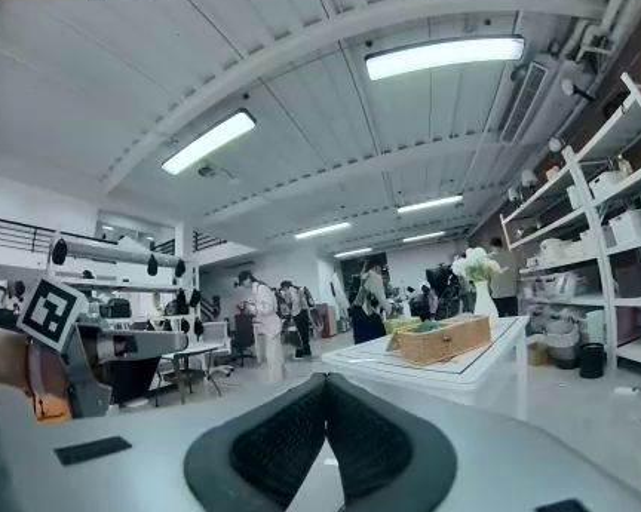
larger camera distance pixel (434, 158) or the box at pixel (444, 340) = pixel (434, 158)
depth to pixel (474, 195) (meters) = 4.2
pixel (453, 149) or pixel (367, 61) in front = pixel (367, 61)
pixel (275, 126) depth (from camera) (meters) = 2.3
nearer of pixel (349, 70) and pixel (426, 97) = pixel (349, 70)
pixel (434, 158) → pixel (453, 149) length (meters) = 0.4
